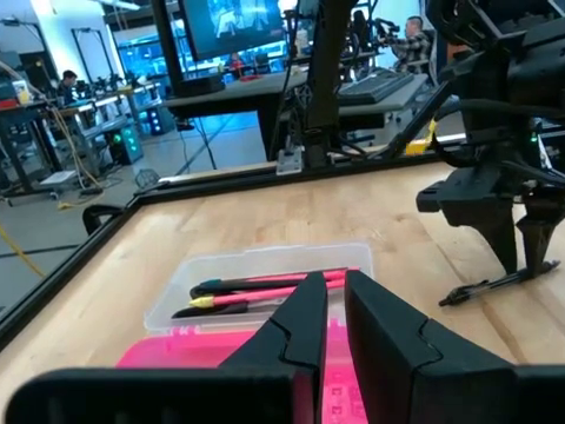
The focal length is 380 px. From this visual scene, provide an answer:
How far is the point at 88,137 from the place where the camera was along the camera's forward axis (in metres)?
4.124

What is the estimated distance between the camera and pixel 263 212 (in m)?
0.637

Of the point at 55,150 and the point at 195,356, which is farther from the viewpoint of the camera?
the point at 55,150

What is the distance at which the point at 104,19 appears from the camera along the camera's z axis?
4.696 m

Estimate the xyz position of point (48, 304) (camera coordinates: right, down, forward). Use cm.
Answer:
(-29.2, 11.6, 48.3)

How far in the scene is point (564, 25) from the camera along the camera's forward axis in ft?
0.835

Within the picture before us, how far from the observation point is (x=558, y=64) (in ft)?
0.829

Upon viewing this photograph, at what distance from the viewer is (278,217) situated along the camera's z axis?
61.0 cm

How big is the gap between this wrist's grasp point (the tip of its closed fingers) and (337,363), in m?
0.226

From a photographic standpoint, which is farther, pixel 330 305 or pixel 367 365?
pixel 330 305

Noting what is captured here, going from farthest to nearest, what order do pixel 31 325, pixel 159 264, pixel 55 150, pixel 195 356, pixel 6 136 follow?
pixel 55 150
pixel 6 136
pixel 159 264
pixel 31 325
pixel 195 356

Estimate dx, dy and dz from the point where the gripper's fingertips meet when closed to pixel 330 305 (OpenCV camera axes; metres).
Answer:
(0.034, 0.074, 0.271)

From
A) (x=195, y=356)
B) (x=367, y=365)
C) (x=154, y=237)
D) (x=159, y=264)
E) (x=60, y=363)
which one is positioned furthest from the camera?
(x=154, y=237)

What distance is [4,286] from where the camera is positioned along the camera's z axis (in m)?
2.384

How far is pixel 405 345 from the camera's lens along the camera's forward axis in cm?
6.4

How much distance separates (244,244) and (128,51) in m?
5.017

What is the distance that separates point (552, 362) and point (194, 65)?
47.70 inches

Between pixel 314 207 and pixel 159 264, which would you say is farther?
pixel 314 207

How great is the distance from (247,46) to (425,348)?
1.456 metres

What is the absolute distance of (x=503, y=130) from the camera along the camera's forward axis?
0.984 feet

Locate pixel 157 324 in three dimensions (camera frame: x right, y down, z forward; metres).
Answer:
(-0.122, 0.110, 0.375)

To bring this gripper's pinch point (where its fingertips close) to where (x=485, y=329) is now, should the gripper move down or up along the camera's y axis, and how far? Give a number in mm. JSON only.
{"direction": "down", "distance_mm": 80}

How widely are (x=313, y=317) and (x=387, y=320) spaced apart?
0.015 m

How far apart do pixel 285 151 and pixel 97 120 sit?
430.8cm

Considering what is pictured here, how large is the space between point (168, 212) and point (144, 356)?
16.57 inches

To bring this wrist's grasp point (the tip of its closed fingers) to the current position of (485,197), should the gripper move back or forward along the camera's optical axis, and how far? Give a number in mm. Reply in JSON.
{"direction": "forward", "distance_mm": 200}

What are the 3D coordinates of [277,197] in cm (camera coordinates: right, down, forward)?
(-0.9, -2.6, 68.9)
